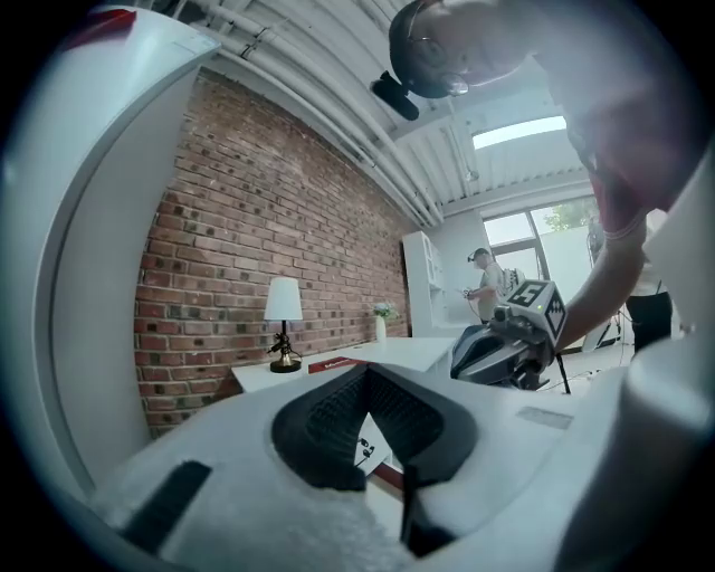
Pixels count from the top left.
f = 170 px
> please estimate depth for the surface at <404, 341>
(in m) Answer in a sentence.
Measured from the camera, the surface at <404, 341> is 1.18 m away.
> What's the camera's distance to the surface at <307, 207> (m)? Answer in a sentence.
The photo places the surface at <307, 207> at a depth of 1.02 m.
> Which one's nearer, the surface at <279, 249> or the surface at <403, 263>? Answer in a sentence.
In this photo, of the surface at <279, 249> and the surface at <403, 263>, the one closer to the camera is the surface at <279, 249>.
